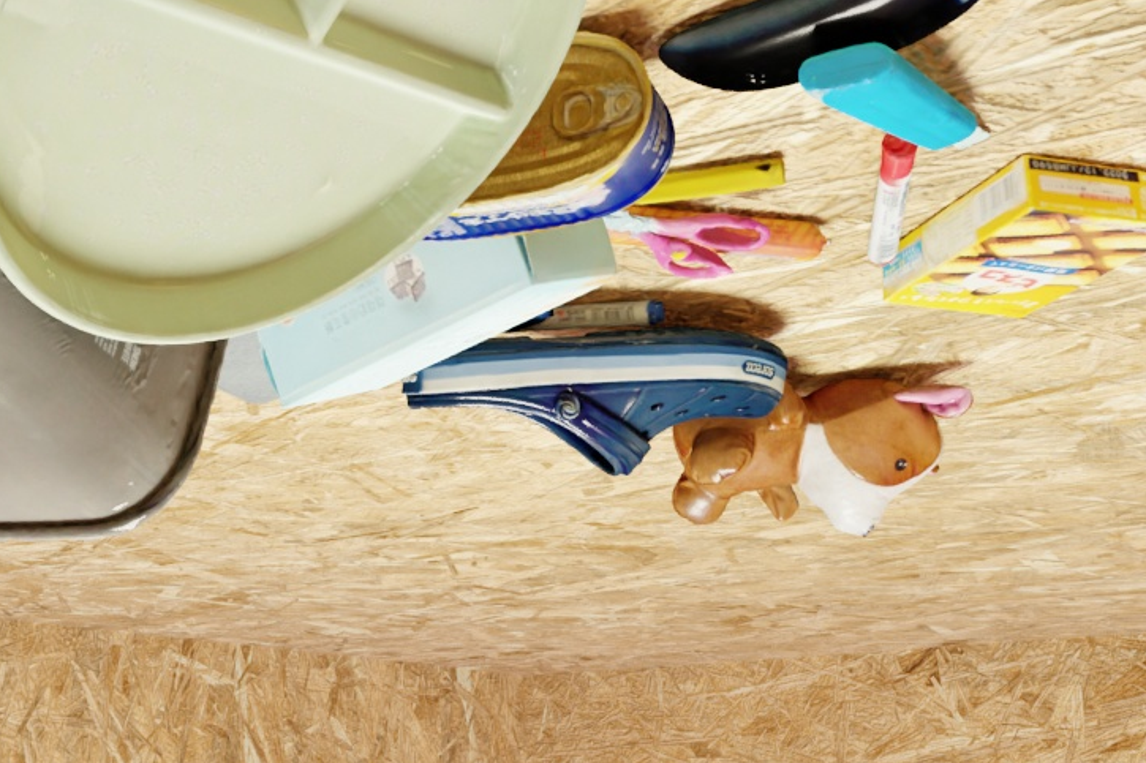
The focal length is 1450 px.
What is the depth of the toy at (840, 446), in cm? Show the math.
Edge pixels: (673, 442), (941, 450)
True size ~ 19.1 cm
Size in pixels = sqrt((941 - 673)**2 + (450 - 442)**2) = 268 px
Distance from the camera = focal length * true size / size in pixels = 1450 * 19.1 / 268 = 103.3 cm
